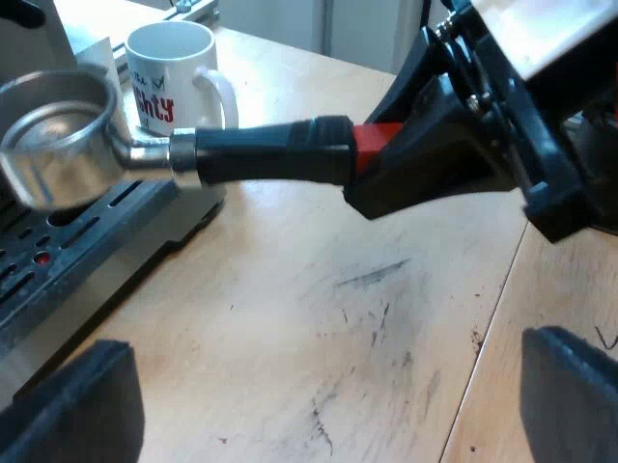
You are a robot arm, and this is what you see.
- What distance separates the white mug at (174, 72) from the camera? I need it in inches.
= 20
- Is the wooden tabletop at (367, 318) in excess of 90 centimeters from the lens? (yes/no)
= No
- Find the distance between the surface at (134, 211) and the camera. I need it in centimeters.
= 42
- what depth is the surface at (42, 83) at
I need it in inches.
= 10
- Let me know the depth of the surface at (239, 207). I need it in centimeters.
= 52
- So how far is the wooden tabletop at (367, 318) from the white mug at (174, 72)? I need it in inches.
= 11
